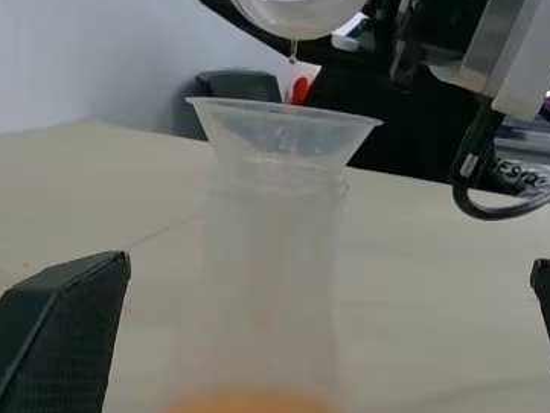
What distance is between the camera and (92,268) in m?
0.09

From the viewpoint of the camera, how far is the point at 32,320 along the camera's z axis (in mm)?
68

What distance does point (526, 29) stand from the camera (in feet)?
0.67

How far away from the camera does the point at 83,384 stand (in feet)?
0.25

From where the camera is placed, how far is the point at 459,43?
0.722 ft

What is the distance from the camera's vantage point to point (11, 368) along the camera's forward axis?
0.06 metres
